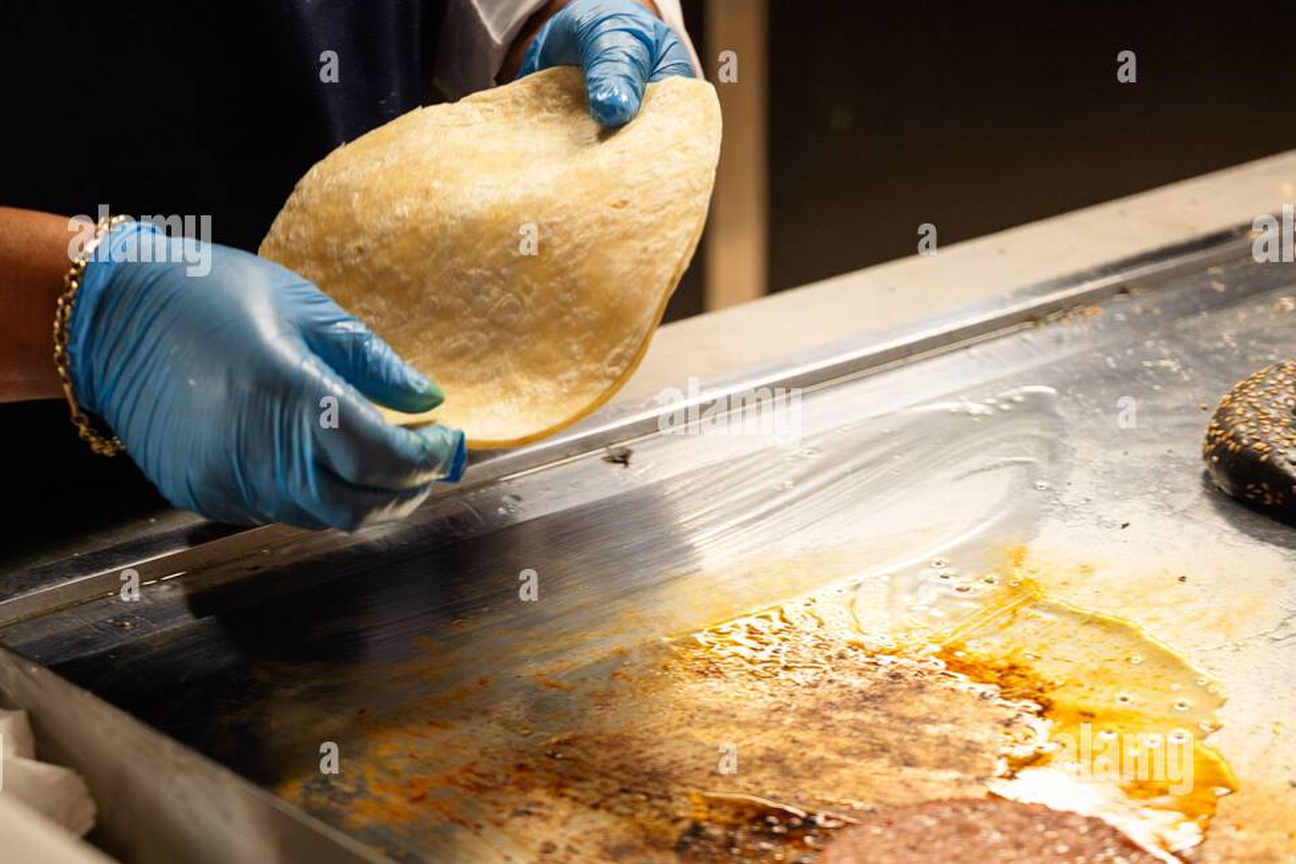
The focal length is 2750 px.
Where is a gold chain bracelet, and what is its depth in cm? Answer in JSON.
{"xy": [63, 336], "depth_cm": 96.5}
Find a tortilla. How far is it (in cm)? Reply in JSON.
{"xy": [511, 242], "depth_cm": 102.9}
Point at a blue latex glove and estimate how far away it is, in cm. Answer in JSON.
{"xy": [250, 387], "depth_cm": 92.6}
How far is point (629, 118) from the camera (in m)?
1.077
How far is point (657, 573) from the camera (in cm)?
107.4
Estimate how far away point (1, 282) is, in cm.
96.6
